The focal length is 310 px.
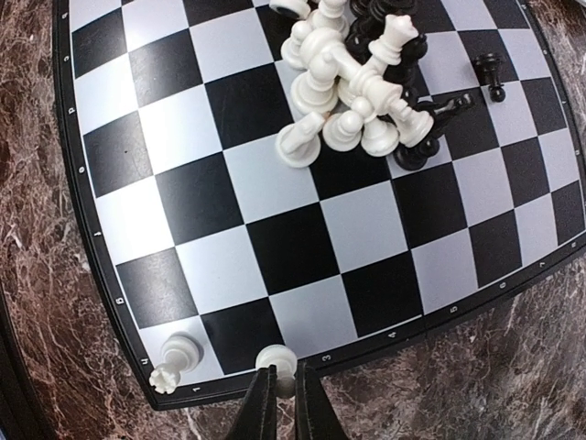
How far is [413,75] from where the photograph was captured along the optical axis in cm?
11.6

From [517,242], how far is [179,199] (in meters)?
0.164

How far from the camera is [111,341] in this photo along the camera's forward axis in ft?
0.476

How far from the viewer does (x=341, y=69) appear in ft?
0.328

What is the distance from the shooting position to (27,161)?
13.9cm

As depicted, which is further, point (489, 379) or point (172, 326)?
point (489, 379)

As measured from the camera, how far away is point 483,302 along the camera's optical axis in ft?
0.430

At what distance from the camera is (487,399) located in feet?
0.499

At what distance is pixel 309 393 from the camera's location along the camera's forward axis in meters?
0.075

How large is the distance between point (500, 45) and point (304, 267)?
0.516 ft

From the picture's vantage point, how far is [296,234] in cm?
12.7

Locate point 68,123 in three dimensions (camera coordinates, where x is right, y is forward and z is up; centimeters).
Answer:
(-10.5, 12.2, 4.7)

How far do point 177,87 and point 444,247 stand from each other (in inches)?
5.42

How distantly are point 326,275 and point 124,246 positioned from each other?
89 millimetres

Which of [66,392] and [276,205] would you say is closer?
[276,205]

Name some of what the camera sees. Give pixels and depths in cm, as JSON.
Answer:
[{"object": "lone black pawn", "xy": [493, 71], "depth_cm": 11.5}]

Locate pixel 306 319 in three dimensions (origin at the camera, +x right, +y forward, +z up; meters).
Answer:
(0.009, 0.129, -0.042)
